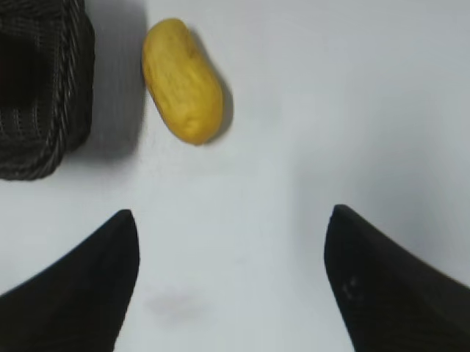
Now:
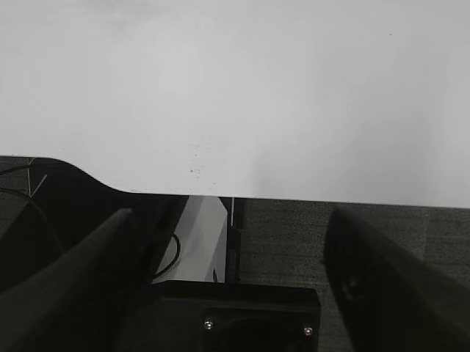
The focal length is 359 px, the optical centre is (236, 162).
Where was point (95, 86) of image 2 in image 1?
out of view
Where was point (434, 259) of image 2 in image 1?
out of view
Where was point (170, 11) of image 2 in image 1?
out of view
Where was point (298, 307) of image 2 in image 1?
out of view
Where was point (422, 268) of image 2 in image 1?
on the gripper
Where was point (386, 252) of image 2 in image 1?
on the gripper
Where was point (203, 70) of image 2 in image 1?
out of view
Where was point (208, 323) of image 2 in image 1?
out of view
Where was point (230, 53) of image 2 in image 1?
out of view
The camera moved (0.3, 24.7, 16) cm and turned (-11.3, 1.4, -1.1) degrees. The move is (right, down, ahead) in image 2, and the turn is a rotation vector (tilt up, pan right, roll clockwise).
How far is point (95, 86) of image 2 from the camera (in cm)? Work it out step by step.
In image 1: out of view, so can't triangulate
Depth by eye: about 25.4 cm
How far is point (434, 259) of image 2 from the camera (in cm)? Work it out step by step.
In image 1: out of view, so can't triangulate
Depth by eye: about 104.4 cm
